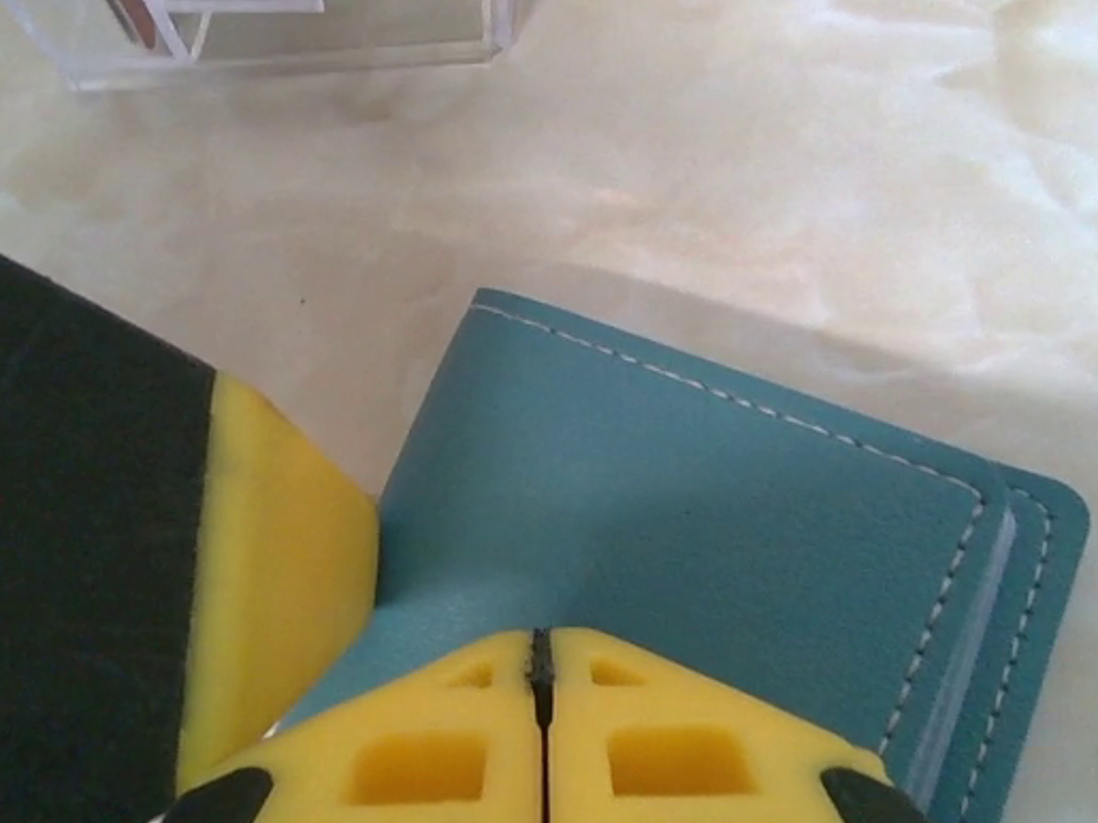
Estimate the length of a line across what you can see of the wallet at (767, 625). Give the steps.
Actual size ≈ 7.6 cm
Edges: (379, 504), (1032, 709)
Size in pixels = √((1032 - 379)² + (709 - 504)²) = 684 px
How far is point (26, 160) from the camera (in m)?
0.16
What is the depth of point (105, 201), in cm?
14.8
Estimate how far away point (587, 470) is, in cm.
9.6
